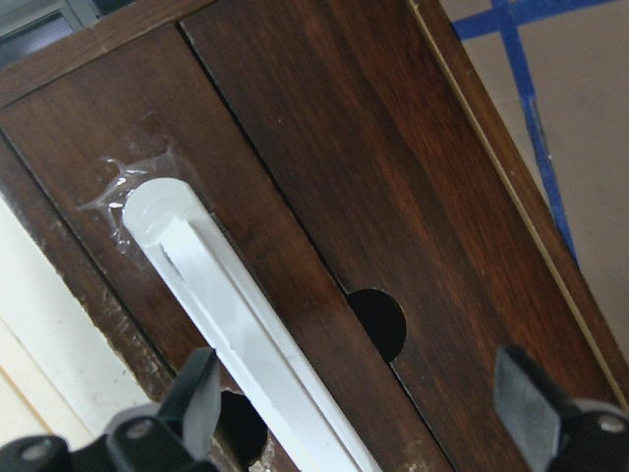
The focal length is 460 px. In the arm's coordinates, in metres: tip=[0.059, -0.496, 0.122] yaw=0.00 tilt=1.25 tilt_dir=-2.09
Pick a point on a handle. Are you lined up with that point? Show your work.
Handle: pixel (227, 315)
Where the gripper would land, going straight down: (624, 157)
Offset right in the image ≈ -0.035 m
Offset up in the image ≈ -0.002 m
Image right, in the arm's axes = (cos(yaw), sin(yaw)) = (cos(0.00), sin(0.00)) = (1.000, 0.000)
Image up, in the arm's axes = (-sin(yaw), cos(yaw)) = (0.000, 1.000)
Move = offset right × image right + offset up × image up = -0.035 × (1.000, 0.000) + (-0.002) × (0.000, 1.000) = (-0.035, -0.002) m
Goal = tip + move = (0.059, -0.496) + (-0.035, -0.002) = (0.024, -0.498) m
Length of the move = √((-0.035)² + (-0.002)²) = 0.035 m
Lined up (within 0.02 m)? 0.035 ≥ 0.02, so no
